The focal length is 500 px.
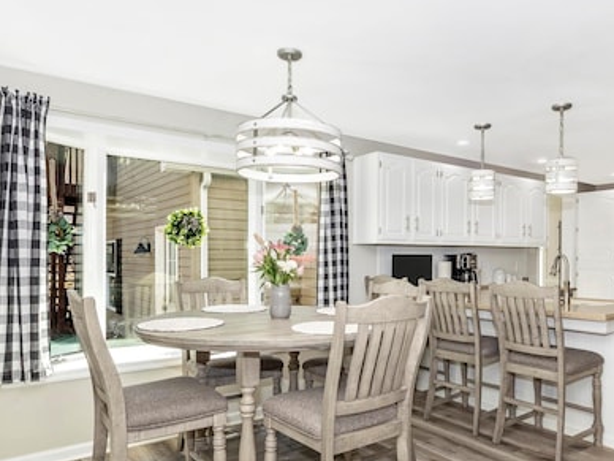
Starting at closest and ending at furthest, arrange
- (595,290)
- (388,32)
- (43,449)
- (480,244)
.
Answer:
(388,32)
(43,449)
(480,244)
(595,290)

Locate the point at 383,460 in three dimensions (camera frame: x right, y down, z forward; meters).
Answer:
(0.46, 1.38, 2.87)

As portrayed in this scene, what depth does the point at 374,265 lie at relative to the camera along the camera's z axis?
4.63m

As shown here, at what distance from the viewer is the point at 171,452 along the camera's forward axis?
10.6 ft

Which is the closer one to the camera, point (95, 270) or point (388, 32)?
point (388, 32)

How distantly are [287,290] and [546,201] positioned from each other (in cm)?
458

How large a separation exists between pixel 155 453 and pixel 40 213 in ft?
5.35

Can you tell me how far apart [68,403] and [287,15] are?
2.61 meters

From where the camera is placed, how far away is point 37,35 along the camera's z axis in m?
2.75

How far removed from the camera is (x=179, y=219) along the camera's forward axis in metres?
3.80

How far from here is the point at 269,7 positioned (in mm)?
2347

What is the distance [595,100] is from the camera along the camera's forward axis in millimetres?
3395

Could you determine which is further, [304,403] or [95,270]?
[95,270]

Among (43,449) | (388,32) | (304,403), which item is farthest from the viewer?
(43,449)

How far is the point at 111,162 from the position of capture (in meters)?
3.64

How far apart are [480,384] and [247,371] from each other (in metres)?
1.74

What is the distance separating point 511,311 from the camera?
3.02 m

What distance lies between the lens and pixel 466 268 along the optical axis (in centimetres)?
521

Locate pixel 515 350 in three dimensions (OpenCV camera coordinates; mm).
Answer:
(1339, 771, 3056)

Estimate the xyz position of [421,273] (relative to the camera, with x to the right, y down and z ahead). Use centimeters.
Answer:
(116, 43, 491)

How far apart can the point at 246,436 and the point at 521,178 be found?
4727 mm

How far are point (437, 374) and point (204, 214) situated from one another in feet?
7.33

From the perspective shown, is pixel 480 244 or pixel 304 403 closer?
pixel 304 403
